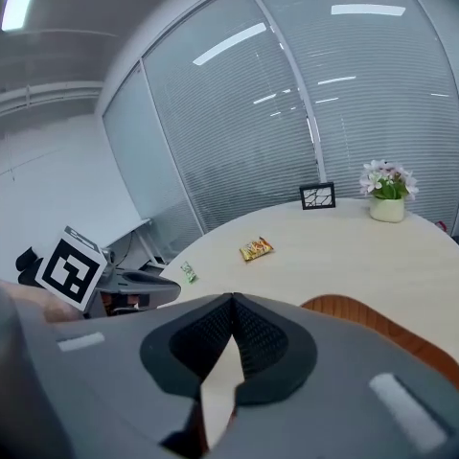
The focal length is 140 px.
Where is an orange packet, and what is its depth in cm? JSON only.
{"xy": [256, 250], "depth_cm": 43.4}
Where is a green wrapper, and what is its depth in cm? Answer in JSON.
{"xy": [189, 270], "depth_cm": 46.4}
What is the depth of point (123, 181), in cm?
163.0
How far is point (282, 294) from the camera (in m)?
0.294
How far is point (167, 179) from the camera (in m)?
1.283
